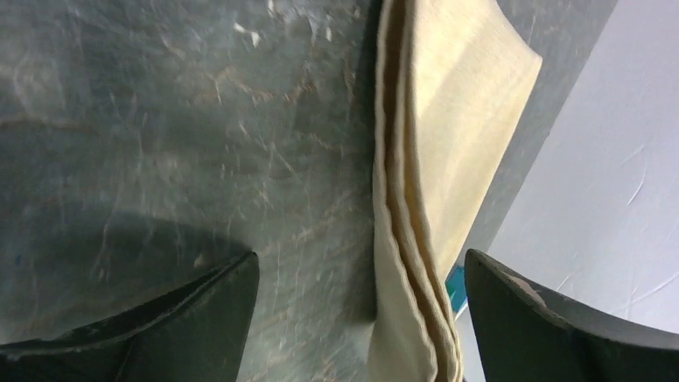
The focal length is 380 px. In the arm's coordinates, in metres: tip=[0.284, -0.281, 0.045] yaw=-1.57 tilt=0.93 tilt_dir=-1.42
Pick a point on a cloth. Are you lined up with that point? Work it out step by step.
Cloth: pixel (457, 63)
Going straight down, the gripper lands at: (294, 221)
Gap right in the picture ~ 0.117 m
Gap up in the picture ~ 0.034 m
Picture right, in the arm's axes = (cos(yaw), sin(yaw)) = (cos(-1.57), sin(-1.57)) = (0.001, -1.000)
Picture up, in the arm's axes = (-sin(yaw), cos(yaw)) = (1.000, 0.001)
Move = gap right * picture right + gap up * picture up = 0.117 * (0.001, -1.000) + 0.034 * (1.000, 0.001) = (0.034, -0.117) m
Target = tip + move = (0.284, -0.281) + (0.034, -0.117) = (0.318, -0.398) m
Distance to move = sqrt(0.034**2 + (-0.117)**2) = 0.122 m
Lined up (within 0.02 m)? 0.122 >= 0.02, so no
